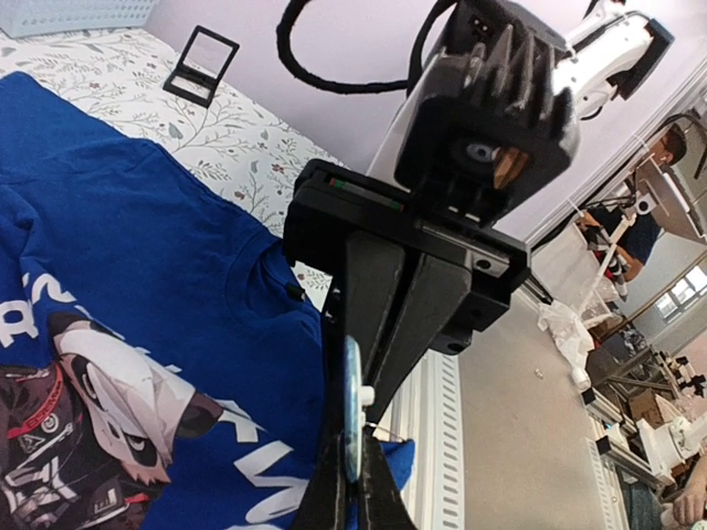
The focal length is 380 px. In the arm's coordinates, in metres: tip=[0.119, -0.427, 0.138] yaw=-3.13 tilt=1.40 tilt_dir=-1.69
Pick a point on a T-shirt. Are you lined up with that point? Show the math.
T-shirt: at (140, 281)
Going straight down, the gripper lands at: (205, 513)
Gap right in the picture ≈ -0.082 m
Gap up in the picture ≈ 0.131 m
Picture right, in the arm's axes = (cos(yaw), sin(yaw)) = (cos(-3.13), sin(-3.13)) = (-1.000, -0.012)
Picture up, in the arm's axes = (-sin(yaw), cos(yaw)) = (0.012, -1.000)
Move = gap right × picture right + gap up × picture up = -0.082 × (-1.000, -0.012) + 0.131 × (0.012, -1.000) = (0.084, -0.130) m
Target = tip + move = (0.119, -0.427) + (0.084, -0.130) = (0.203, -0.557) m
Length of the move = √(0.084² + (-0.130)²) = 0.155 m
Lined up (within 0.02 m)? 0.155 ≥ 0.02, so no
